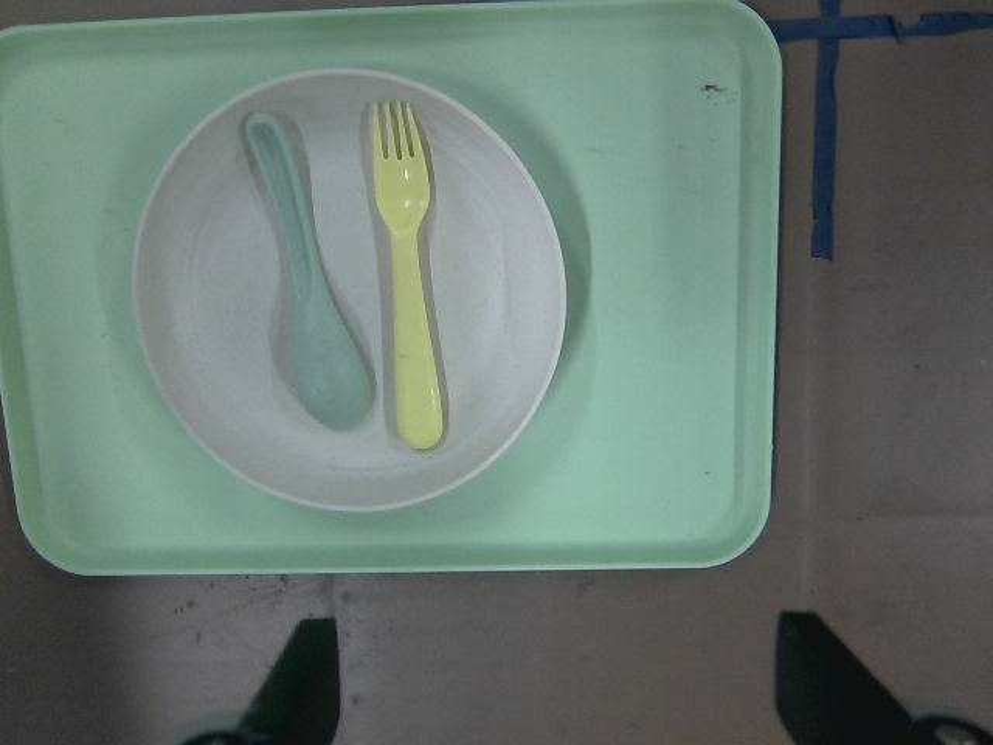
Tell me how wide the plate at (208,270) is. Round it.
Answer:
It's about 20 centimetres across.
